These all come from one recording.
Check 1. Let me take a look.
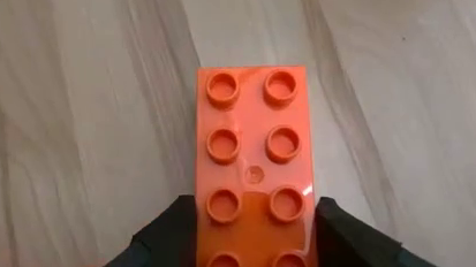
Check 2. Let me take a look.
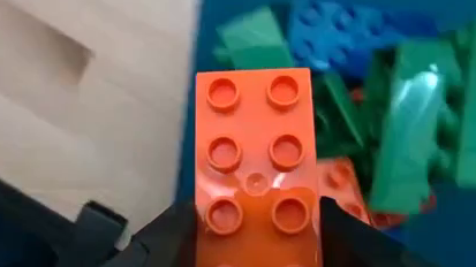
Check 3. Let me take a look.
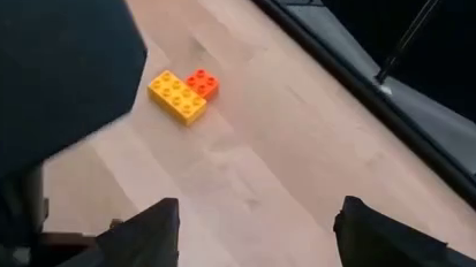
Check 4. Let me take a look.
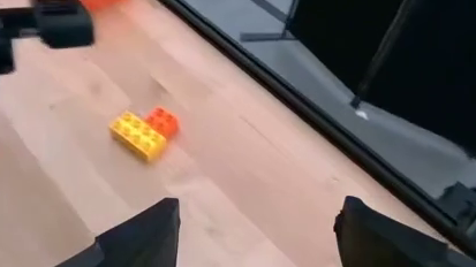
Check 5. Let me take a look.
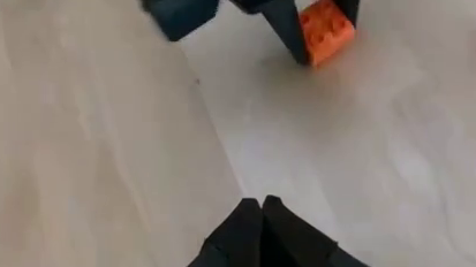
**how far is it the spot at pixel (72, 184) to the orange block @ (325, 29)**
203 millimeters

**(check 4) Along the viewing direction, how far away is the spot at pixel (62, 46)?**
232 millimeters

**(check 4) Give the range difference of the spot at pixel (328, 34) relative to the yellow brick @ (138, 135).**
1247 millimeters

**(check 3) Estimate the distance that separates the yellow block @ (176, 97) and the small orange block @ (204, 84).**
38 millimeters

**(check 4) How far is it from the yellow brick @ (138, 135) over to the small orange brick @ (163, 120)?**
36 millimeters

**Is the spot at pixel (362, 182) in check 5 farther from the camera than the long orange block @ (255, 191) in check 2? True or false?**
true

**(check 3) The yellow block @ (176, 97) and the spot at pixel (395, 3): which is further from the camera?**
the spot at pixel (395, 3)

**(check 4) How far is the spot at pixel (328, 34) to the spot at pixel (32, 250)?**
1561 millimeters

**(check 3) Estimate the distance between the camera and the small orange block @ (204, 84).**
437 millimeters

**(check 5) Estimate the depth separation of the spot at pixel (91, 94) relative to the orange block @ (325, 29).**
48 millimeters

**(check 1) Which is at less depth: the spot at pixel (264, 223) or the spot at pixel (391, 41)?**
the spot at pixel (264, 223)

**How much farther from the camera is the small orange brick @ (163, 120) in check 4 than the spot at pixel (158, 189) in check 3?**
80 millimeters

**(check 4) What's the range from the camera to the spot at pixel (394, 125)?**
1638 millimeters

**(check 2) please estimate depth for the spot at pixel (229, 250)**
90 millimeters

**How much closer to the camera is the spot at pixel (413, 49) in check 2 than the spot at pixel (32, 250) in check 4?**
232 millimeters

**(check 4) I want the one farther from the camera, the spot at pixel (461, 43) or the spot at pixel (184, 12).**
the spot at pixel (461, 43)

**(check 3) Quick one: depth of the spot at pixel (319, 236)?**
381 millimeters

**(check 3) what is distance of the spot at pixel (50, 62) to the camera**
82 millimeters

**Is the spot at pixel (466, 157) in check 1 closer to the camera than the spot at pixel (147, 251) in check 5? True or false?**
true

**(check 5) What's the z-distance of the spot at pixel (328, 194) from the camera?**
230 millimeters

